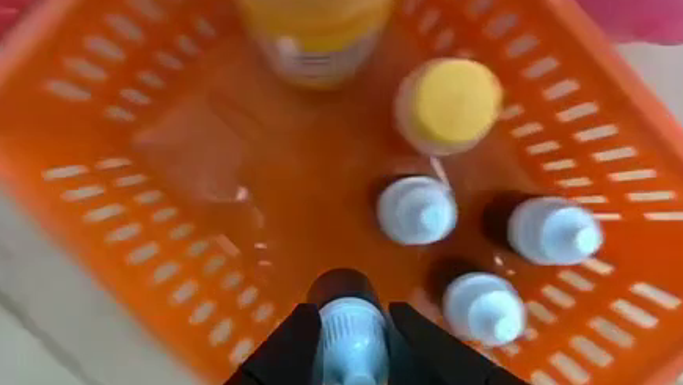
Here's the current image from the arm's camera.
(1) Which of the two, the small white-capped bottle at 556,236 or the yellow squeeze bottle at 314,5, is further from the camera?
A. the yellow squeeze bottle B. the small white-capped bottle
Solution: B. the small white-capped bottle
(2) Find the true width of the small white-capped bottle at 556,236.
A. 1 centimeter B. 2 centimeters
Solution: B. 2 centimeters
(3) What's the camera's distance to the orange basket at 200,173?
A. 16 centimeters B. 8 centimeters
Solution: A. 16 centimeters
